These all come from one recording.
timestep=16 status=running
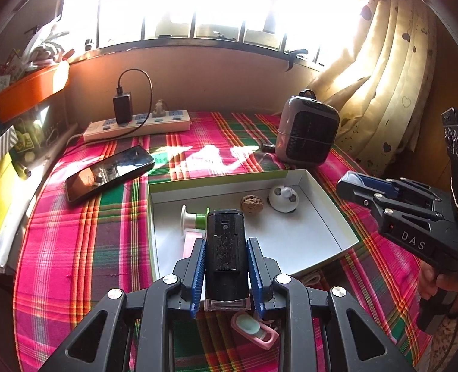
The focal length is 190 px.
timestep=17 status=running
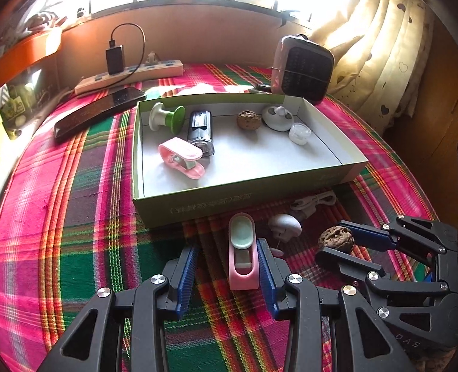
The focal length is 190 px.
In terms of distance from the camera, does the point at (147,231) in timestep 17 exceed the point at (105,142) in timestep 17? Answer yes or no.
No.
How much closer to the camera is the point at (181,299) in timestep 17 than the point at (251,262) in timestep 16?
1.1 inches.
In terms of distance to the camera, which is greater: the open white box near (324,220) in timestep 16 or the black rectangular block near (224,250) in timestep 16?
The open white box.
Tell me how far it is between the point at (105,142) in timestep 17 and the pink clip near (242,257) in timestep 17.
7.8 inches.
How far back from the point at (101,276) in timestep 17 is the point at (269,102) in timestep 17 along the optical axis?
5.7 inches.
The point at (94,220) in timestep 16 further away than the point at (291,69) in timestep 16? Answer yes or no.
No.
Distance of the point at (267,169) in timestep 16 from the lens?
12.9 inches.
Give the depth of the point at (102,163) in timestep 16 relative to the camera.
10.5 inches.
